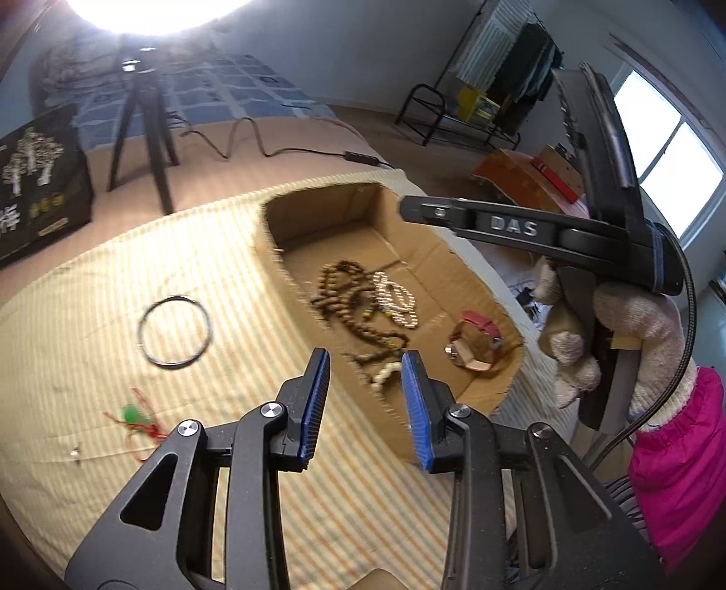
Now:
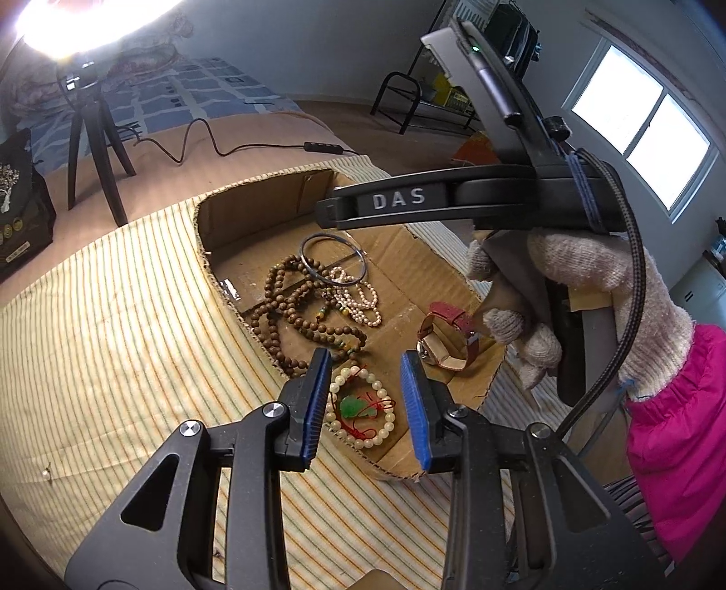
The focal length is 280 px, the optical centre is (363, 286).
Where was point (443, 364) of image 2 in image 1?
[468, 365]
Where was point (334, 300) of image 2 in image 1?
[377, 302]
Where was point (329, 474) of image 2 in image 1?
[369, 456]
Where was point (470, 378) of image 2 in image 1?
[492, 378]
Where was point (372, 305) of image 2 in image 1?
[410, 309]
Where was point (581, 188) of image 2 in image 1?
moved
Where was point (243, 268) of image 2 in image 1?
[297, 266]
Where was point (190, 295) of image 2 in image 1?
[246, 286]
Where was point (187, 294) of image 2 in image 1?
[242, 286]
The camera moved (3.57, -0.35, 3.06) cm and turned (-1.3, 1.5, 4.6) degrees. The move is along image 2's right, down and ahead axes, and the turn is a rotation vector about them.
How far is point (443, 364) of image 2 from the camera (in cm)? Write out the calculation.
Same point in image 1: (468, 365)
Lens distortion: too large to triangulate
Estimated depth ~ 23.9 cm
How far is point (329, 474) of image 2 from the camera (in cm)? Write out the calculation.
Same point in image 1: (369, 456)
Lens distortion: too large to triangulate
Estimated depth ~ 16.8 cm
